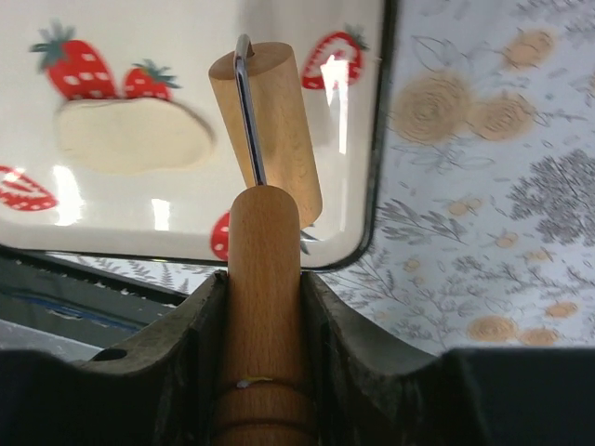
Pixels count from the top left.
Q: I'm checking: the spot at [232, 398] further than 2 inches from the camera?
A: Yes
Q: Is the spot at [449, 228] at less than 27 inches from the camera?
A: Yes
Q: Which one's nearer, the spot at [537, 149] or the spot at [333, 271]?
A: The spot at [537, 149]
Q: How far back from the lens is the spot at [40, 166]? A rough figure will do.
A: 12 inches
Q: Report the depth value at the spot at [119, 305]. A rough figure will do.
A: 16 inches
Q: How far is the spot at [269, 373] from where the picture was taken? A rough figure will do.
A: 4 inches
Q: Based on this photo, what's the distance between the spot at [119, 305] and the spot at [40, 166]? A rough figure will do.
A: 7 inches
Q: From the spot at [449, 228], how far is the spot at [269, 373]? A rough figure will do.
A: 9 inches
